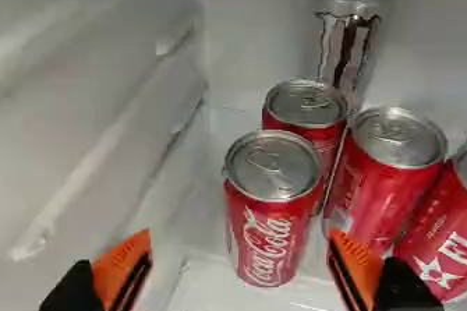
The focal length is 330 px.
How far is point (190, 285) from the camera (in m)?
0.451
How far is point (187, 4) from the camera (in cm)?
31.1
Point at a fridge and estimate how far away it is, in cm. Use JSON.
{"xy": [94, 0], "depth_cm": 19.4}
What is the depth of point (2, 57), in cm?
14.4
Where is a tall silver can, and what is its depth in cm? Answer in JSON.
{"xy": [351, 11], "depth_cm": 24.6}
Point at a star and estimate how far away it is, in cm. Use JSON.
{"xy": [432, 265], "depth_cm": 20.8}
